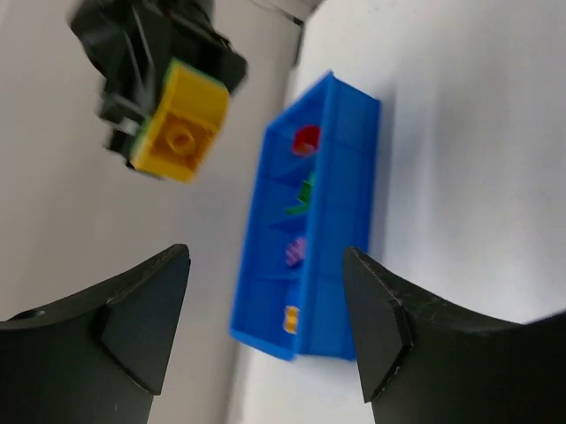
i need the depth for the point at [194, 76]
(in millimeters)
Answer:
180 mm
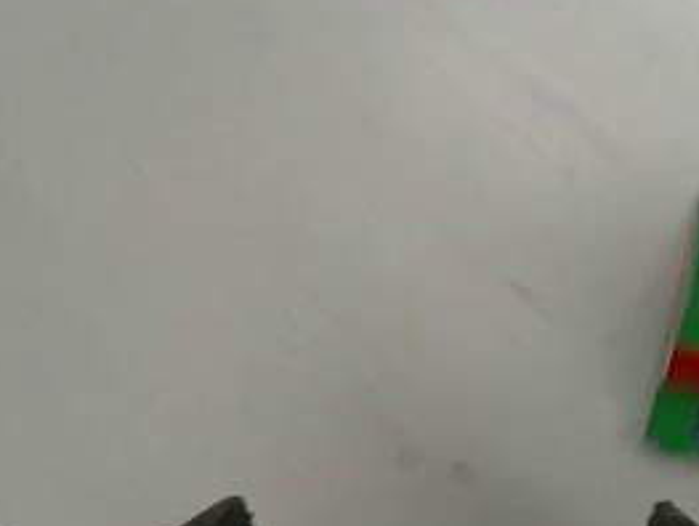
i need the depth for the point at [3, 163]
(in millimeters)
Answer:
316 mm
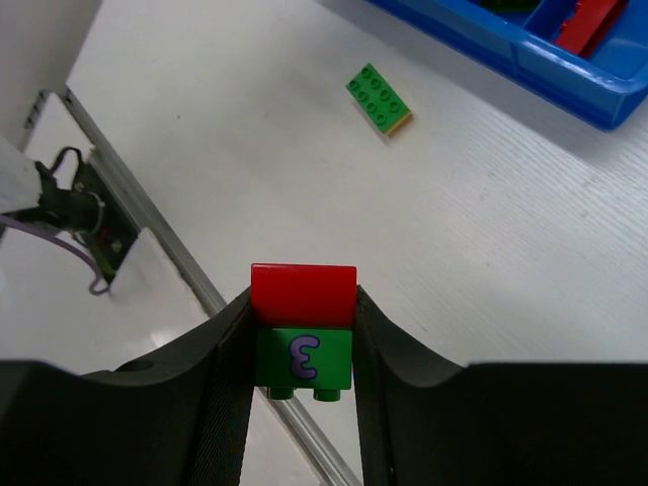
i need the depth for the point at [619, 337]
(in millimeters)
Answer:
289 mm
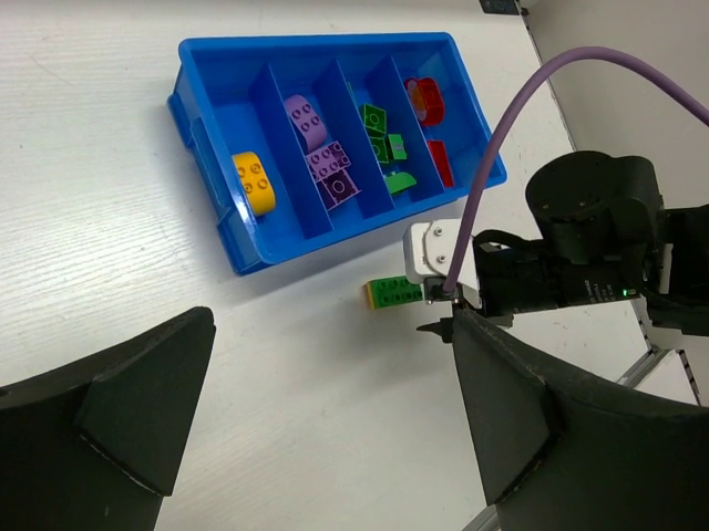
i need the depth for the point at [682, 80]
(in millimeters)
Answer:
713 mm
